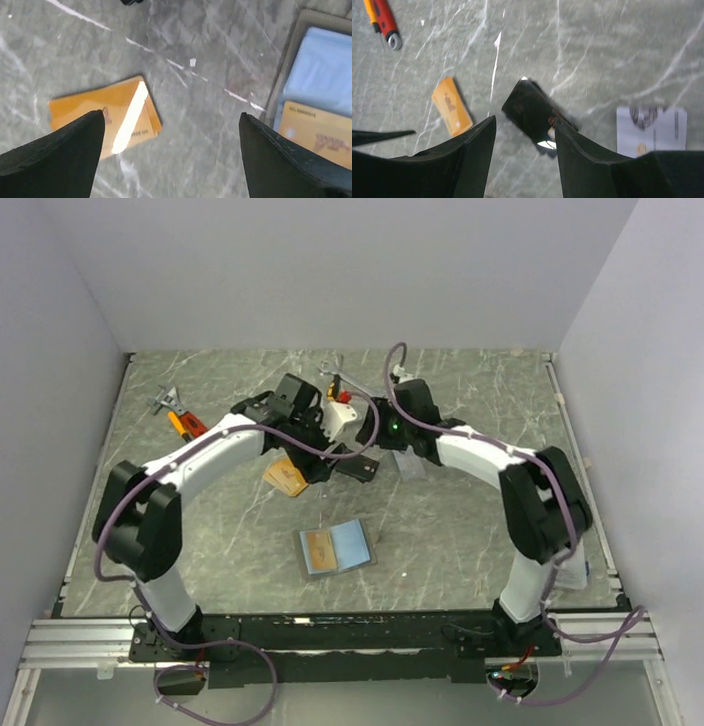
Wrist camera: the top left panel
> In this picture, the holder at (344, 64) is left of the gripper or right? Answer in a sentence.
With the gripper as reference, the holder at (344, 64) sits to the right.
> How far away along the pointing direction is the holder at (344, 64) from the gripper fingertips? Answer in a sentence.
Along the tool axis, the holder at (344, 64) sits beyond the tool tip by 89 millimetres.
